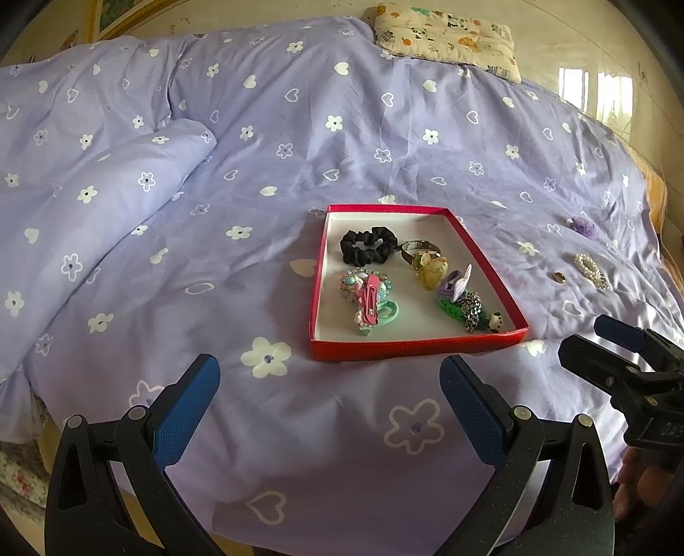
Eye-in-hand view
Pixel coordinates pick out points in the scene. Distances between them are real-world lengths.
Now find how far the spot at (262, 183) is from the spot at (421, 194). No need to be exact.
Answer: 34 cm
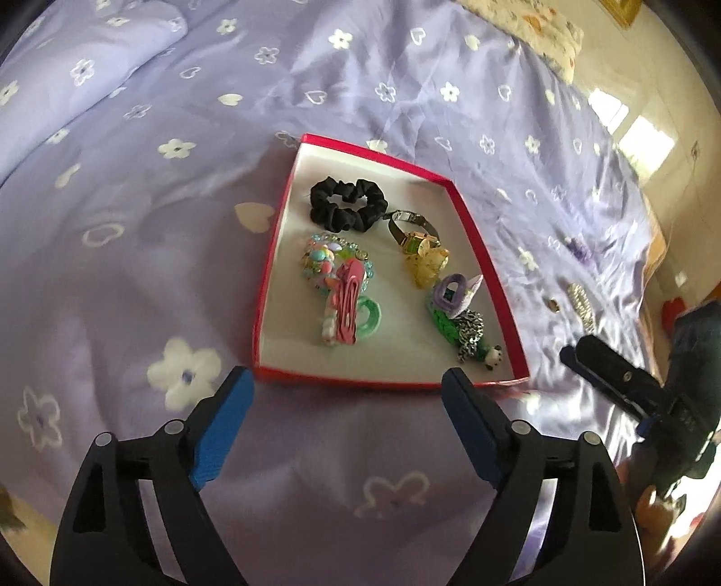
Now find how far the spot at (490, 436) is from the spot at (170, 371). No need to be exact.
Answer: 15 cm
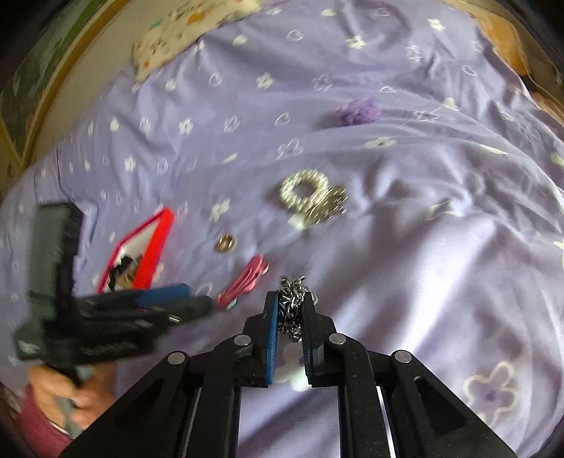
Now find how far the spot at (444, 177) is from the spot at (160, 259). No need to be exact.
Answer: 41 cm
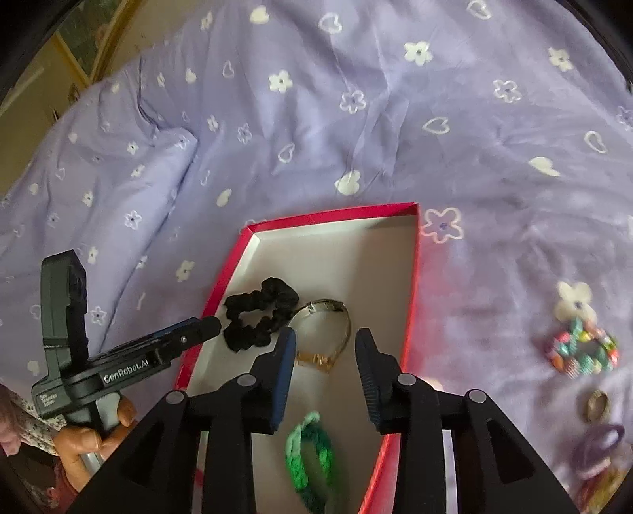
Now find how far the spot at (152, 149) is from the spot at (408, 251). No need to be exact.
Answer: 72 cm
